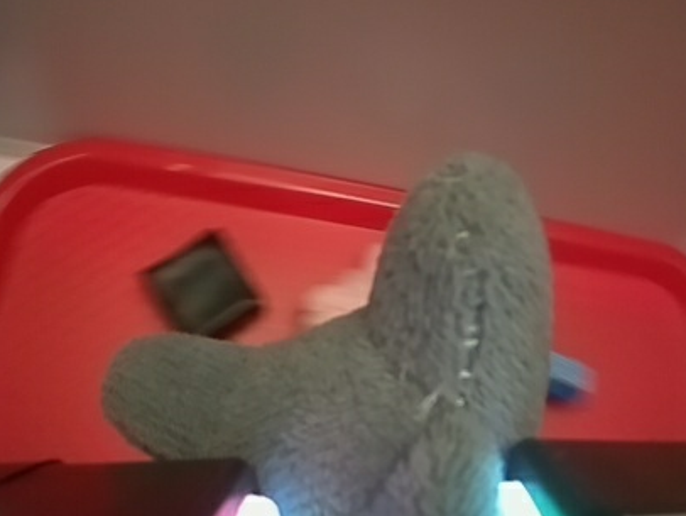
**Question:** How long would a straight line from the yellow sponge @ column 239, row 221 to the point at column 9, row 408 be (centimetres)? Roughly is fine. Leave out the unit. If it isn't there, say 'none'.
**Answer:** none

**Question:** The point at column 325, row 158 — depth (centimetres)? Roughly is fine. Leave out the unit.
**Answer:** 30

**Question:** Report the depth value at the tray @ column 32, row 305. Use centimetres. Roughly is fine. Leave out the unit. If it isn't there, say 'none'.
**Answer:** 27

